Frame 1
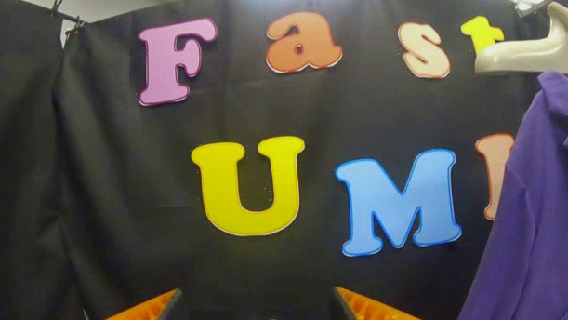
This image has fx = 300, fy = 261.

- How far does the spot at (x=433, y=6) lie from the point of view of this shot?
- 92.2 centimeters
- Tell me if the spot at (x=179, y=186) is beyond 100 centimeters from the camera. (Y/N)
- N
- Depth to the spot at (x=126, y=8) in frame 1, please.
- 164.0 centimeters
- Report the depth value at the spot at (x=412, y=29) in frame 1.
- 88.7 centimeters
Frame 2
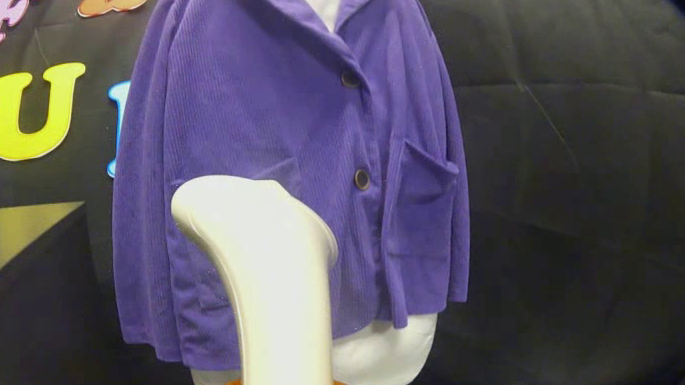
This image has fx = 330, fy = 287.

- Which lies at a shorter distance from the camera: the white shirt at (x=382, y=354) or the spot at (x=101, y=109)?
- the white shirt at (x=382, y=354)
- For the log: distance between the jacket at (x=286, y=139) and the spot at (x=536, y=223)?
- 62.3 centimeters
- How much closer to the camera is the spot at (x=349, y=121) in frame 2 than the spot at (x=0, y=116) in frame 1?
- 19.9 centimeters
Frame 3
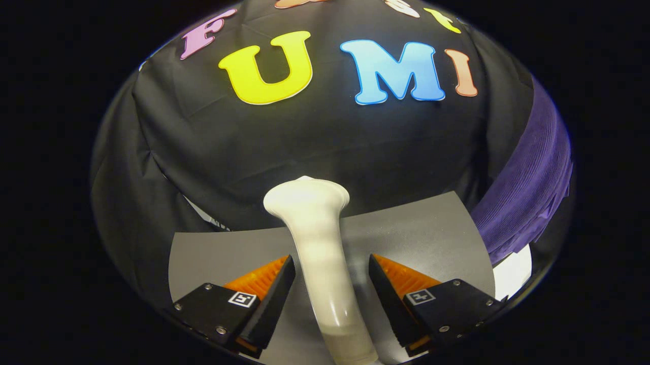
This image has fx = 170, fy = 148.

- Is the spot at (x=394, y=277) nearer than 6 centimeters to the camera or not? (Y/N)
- N
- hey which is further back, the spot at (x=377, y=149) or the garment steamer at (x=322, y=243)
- the spot at (x=377, y=149)
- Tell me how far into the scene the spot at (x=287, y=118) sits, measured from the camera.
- 50.4 centimeters
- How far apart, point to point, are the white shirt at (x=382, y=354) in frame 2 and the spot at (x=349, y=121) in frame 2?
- 30.7 centimeters
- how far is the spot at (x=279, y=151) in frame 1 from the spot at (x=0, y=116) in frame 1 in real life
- 79.8 centimeters
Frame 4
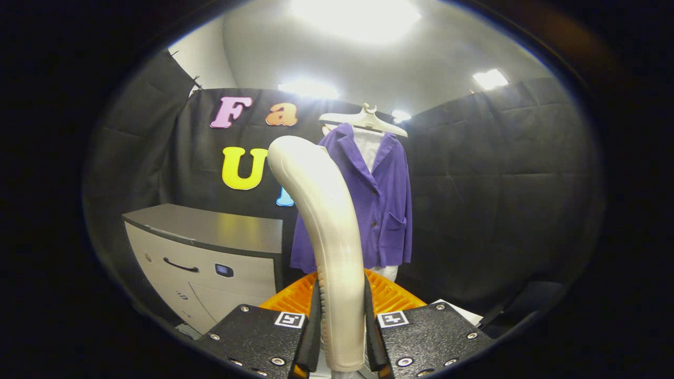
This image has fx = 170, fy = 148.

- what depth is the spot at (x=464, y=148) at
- 54.0 centimeters
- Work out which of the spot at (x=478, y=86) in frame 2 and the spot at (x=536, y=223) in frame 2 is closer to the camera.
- the spot at (x=536, y=223) in frame 2
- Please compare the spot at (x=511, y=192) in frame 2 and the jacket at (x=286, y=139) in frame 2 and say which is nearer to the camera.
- the jacket at (x=286, y=139) in frame 2
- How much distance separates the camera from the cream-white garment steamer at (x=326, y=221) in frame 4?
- 10.6 centimeters
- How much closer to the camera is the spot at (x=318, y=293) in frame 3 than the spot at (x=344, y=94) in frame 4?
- 286.0 centimeters
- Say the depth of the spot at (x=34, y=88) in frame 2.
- 55.4 centimeters
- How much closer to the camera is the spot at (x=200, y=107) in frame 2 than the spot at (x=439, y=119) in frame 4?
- 40.0 centimeters
